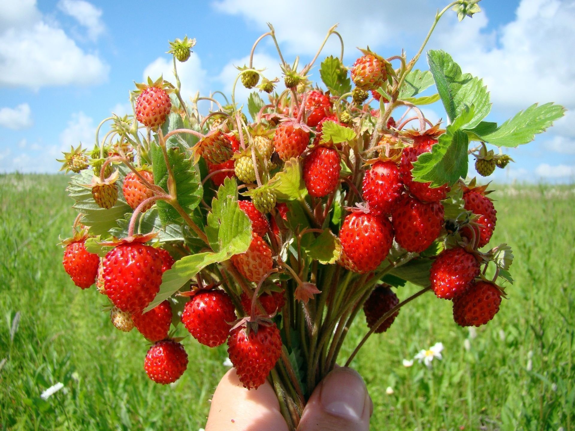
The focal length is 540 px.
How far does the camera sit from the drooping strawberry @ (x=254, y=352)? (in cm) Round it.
15 centimetres
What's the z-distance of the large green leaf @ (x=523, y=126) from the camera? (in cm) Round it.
14 centimetres
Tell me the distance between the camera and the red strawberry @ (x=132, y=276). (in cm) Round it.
13 centimetres
